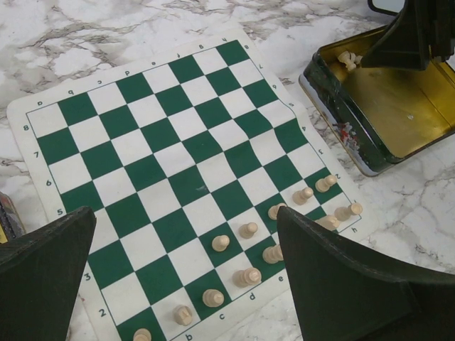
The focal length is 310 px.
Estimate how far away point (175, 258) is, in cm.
32.1
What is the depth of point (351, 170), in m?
0.39
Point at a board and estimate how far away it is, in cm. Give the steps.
Position in the image: (173, 141)
Edge pixels: (147, 59), (250, 313)
Apparent size = sqrt((250 - 147)**2 + (313 - 59)**2) = 274 px
Physical size ~ 33.2 cm
Distance = focal length * physical size / apparent size = 310 * 33.2 / 274 = 37.6 cm
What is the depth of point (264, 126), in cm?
38.6
